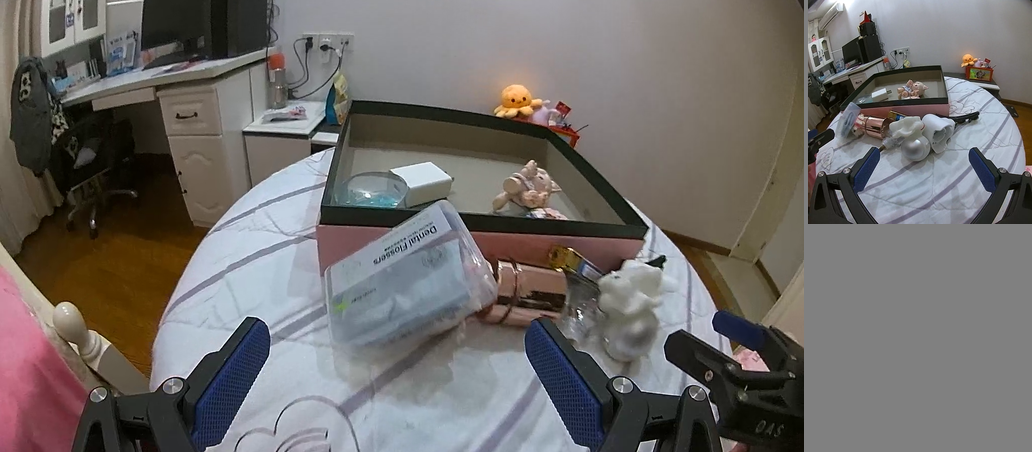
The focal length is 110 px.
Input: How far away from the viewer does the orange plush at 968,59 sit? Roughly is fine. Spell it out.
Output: one hundred centimetres
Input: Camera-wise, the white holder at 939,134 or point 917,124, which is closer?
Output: point 917,124
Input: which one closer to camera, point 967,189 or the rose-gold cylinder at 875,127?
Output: point 967,189
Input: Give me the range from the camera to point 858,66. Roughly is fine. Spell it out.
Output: one hundred fourteen centimetres
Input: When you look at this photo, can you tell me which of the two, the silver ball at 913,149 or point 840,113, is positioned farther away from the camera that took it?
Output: point 840,113
